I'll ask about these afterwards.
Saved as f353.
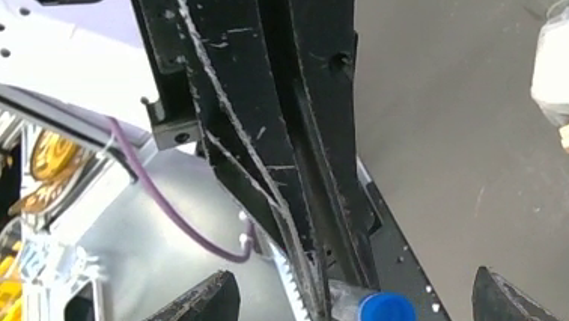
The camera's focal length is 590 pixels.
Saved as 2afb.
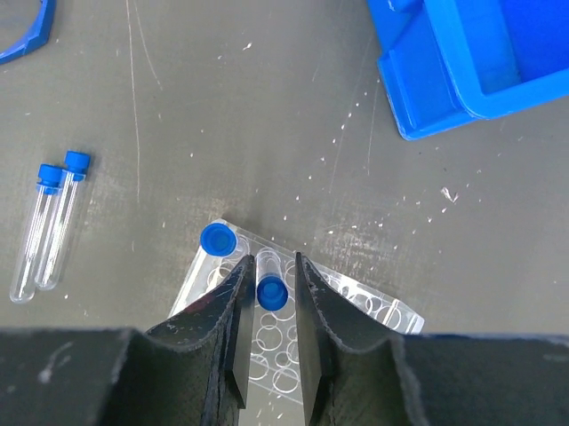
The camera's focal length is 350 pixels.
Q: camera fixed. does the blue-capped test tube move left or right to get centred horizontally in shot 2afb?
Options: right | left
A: right
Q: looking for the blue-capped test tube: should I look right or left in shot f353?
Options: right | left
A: right
